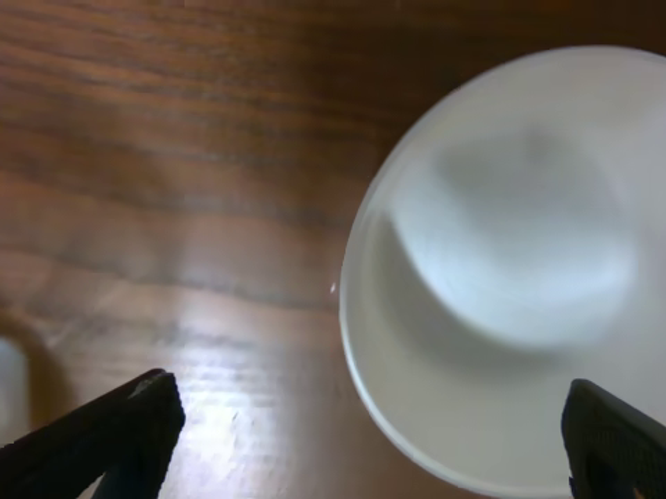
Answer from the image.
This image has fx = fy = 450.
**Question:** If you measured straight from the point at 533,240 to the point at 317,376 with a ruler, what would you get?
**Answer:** 93 millimeters.

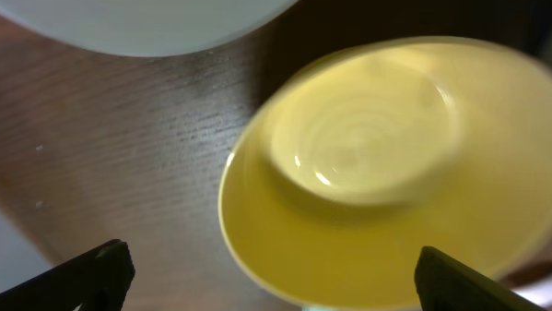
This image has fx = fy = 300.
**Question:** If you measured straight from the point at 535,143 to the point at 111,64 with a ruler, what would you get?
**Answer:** 159 millimeters.

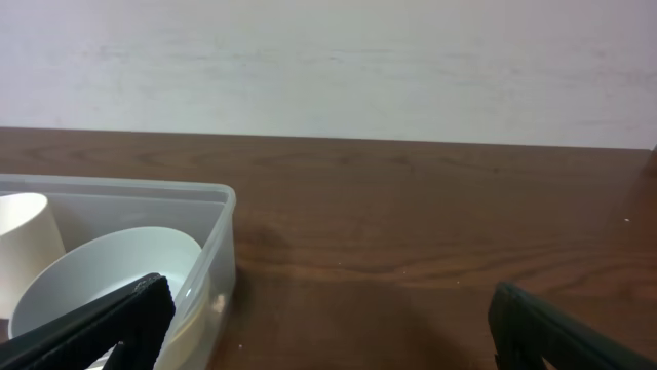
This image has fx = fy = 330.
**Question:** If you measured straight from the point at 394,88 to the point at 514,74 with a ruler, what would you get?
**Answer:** 189 millimeters.

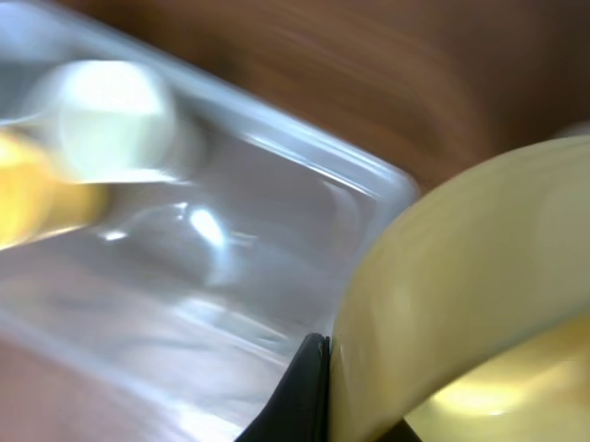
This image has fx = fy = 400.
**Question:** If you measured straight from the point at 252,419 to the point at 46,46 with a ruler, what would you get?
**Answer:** 359 millimeters.

